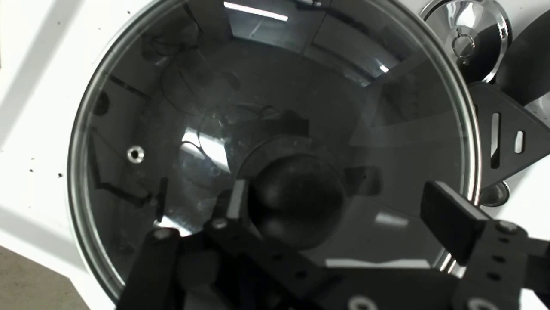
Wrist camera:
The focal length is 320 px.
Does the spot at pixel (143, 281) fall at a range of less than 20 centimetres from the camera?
Yes.
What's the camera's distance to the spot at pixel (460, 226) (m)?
0.126 metres.
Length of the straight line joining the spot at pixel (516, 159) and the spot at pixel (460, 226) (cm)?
20.7 centimetres.
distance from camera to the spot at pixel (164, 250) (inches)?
3.9 inches.
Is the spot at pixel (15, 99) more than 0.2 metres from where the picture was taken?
Yes.
